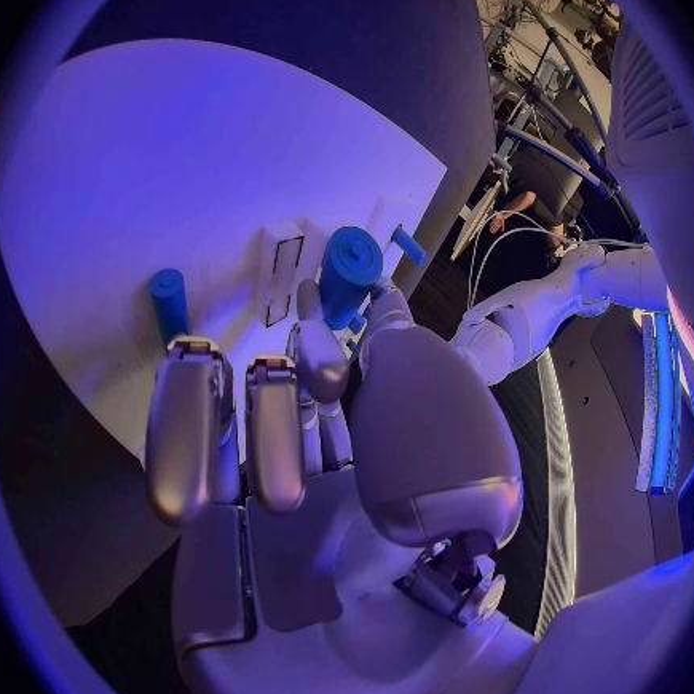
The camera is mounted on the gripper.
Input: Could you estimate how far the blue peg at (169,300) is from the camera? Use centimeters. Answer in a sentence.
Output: Relative to the camera, the blue peg at (169,300) sits at a depth of 6.7 centimeters.
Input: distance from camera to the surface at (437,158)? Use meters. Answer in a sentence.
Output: The surface at (437,158) sits 0.210 meters from the camera.
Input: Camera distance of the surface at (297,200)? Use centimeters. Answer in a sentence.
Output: The z-distance from the camera to the surface at (297,200) is 10.9 centimeters.
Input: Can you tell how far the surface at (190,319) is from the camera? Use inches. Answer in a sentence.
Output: The camera sees the surface at (190,319) at a depth of 3.8 inches.
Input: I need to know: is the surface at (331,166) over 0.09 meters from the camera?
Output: yes
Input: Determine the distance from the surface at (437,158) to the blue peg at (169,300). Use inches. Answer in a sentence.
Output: The 3D distance between the surface at (437,158) and the blue peg at (169,300) comes to 11.2 inches.
